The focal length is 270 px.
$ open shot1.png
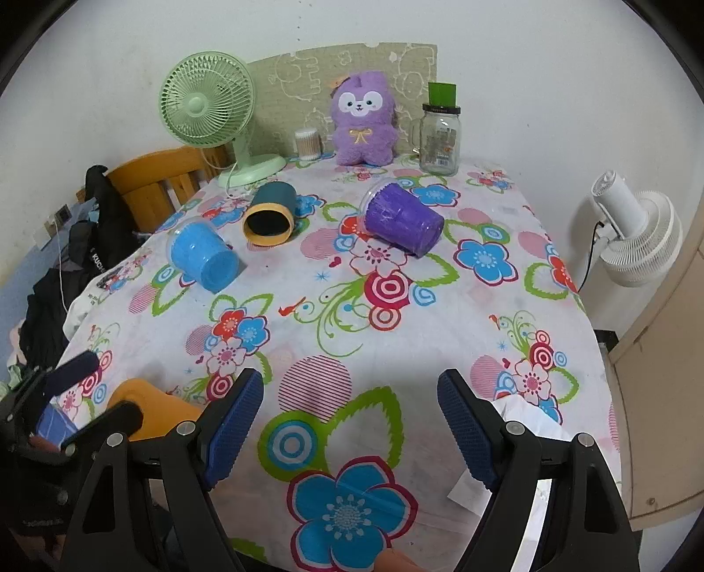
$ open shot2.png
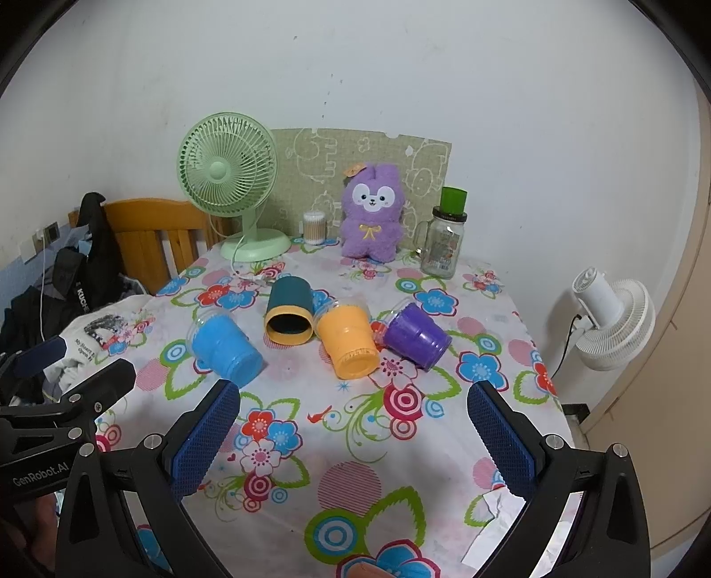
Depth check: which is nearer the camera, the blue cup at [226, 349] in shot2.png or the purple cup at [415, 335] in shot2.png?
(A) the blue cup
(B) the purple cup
A
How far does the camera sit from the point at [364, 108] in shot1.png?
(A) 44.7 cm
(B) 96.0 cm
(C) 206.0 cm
A
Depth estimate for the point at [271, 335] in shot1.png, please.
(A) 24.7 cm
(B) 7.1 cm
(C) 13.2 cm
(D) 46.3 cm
A
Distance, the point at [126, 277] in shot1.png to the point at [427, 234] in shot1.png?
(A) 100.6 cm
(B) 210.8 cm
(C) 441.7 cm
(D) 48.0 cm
D
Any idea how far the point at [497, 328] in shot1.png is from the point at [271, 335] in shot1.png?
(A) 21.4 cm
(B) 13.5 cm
A
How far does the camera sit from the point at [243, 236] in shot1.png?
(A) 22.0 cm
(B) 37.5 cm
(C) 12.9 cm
B
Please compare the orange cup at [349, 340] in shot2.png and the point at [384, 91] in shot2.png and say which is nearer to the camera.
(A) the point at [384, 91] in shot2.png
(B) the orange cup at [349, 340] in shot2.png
B
